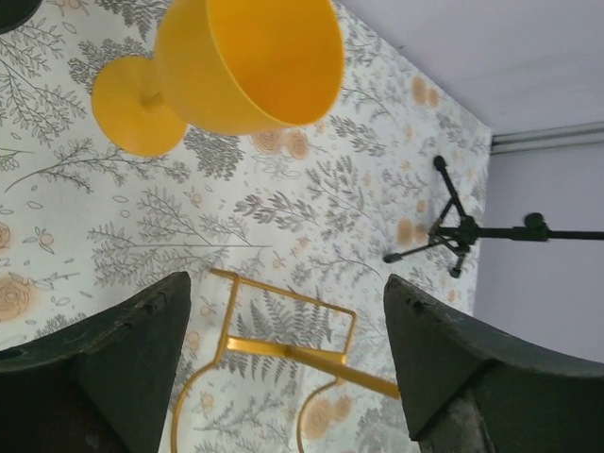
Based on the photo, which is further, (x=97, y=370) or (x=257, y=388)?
(x=257, y=388)

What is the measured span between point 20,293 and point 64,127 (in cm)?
11.4

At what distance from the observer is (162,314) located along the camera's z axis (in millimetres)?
117

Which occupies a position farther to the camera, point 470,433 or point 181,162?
point 181,162

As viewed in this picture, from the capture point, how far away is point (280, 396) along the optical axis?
1.345ft

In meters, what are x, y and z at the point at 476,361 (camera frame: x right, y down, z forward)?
(0.032, 0.025, 0.076)

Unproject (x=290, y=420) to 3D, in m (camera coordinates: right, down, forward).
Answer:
(-0.013, 0.203, 0.420)

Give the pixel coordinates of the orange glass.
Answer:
(246, 60)

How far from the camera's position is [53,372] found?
0.208 ft

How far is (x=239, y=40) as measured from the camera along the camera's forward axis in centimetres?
23.6

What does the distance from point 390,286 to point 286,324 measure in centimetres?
28.7

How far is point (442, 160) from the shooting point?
599mm

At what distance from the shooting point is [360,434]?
1.653ft

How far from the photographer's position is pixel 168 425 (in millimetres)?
326

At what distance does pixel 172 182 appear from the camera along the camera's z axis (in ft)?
1.067

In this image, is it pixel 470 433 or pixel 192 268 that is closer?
pixel 470 433

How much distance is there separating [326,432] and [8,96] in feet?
1.431

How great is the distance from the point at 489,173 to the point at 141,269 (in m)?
0.718
